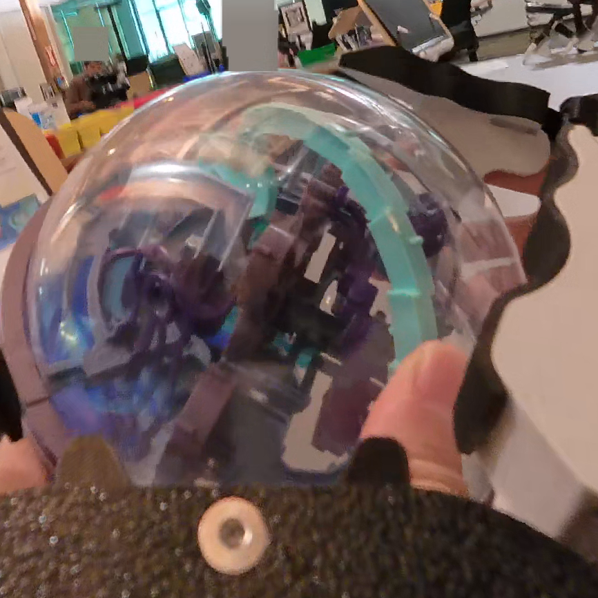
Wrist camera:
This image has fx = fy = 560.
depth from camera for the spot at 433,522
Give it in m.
I'd say 0.060 meters.
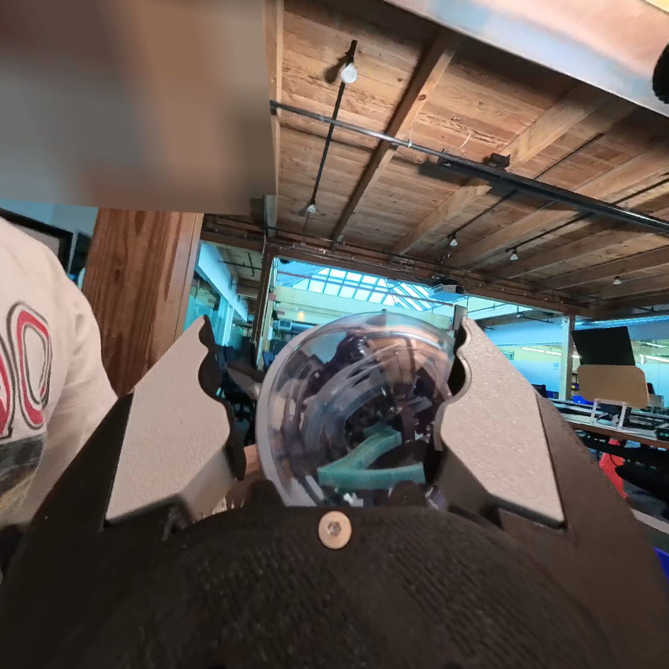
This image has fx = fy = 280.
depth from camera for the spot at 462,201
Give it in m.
I'd say 3.677 meters.
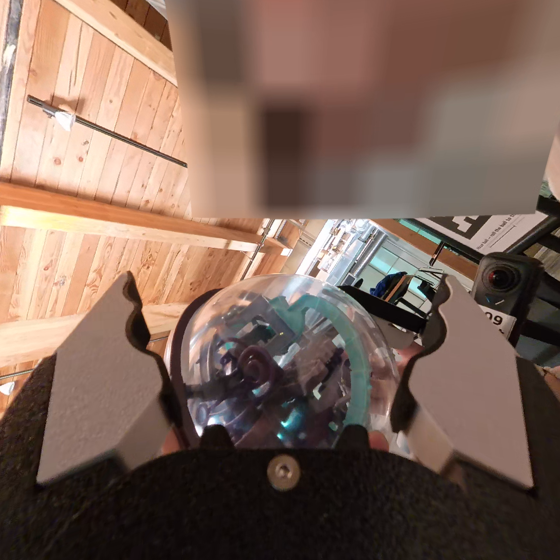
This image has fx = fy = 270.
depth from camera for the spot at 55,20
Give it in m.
I'd say 1.647 meters.
